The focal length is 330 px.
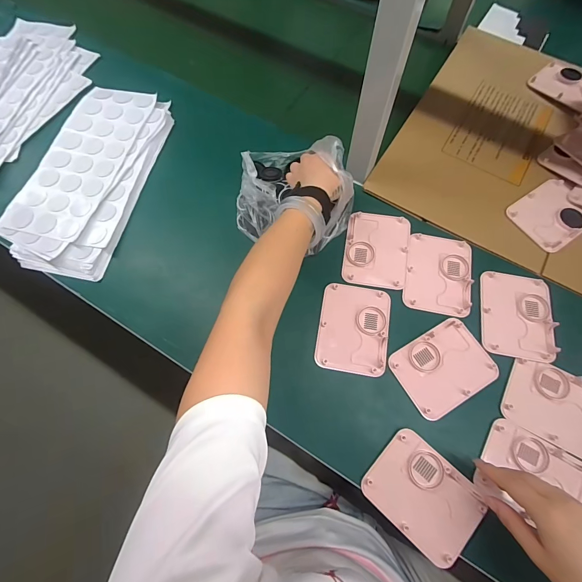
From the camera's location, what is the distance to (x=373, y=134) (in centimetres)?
47.2

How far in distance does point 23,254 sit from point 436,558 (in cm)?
70.3

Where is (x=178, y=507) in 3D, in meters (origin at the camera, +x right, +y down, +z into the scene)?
(-0.062, 0.120, 0.183)

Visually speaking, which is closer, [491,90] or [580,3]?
[491,90]

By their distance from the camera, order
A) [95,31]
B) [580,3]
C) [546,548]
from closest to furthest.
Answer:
[546,548], [95,31], [580,3]

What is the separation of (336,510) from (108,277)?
0.479 meters

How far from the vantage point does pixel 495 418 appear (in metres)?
0.430

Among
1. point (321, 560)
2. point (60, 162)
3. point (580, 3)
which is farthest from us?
point (580, 3)

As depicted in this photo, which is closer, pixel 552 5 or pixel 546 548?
pixel 546 548

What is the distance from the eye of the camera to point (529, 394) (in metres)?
0.439

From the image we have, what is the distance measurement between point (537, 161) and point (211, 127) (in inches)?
23.12

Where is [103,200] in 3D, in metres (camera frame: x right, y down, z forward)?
(-0.311, -0.150, 0.549)

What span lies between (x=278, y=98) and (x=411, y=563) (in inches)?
33.15

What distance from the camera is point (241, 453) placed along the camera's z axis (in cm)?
22.0

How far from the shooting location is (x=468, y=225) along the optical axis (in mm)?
551

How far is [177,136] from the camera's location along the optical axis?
1.991 feet

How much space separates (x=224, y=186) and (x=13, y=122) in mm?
430

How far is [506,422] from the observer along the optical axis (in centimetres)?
42.6

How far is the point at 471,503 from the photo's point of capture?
0.391m

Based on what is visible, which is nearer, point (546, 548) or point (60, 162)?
point (546, 548)

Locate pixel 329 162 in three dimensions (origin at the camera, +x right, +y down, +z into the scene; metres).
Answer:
(0.052, -0.174, 0.449)

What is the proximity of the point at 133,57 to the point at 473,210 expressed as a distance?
74.6 centimetres

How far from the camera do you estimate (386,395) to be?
442 mm
